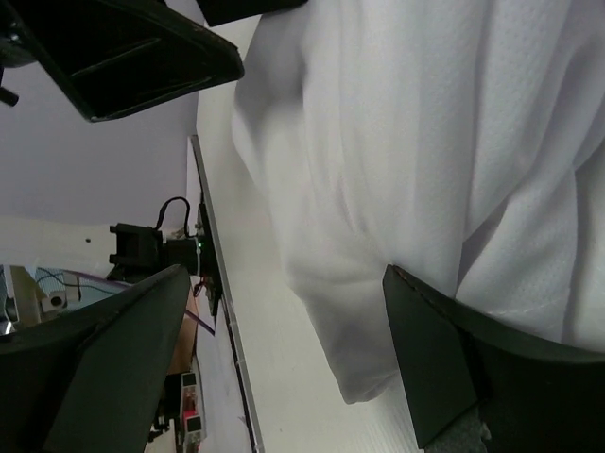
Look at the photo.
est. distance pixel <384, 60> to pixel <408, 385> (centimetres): 10.3
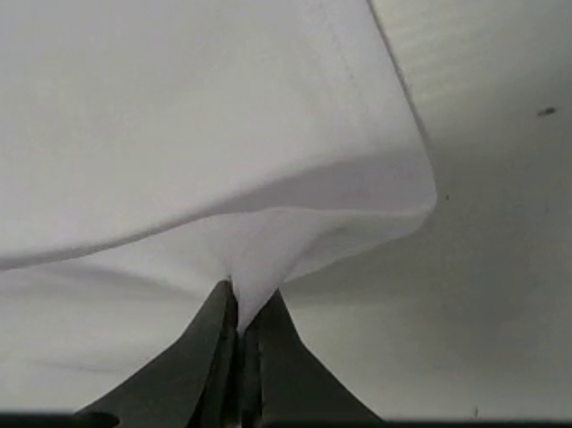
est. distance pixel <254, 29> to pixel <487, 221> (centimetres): 8.2
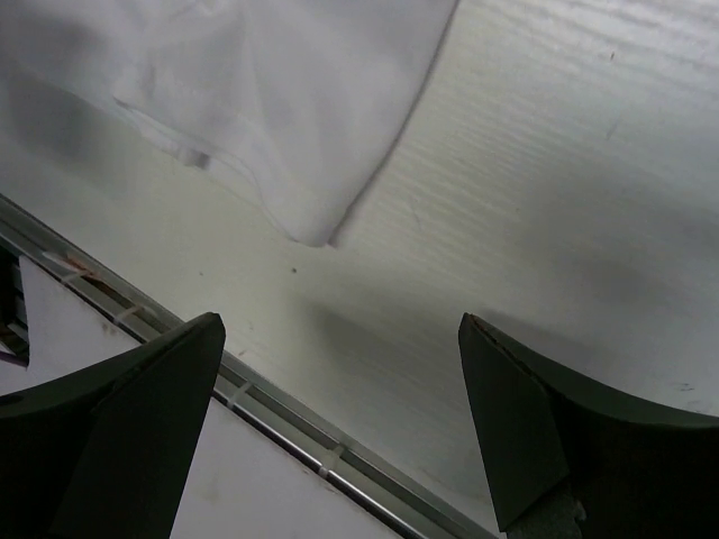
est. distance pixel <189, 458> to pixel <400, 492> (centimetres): 12.5
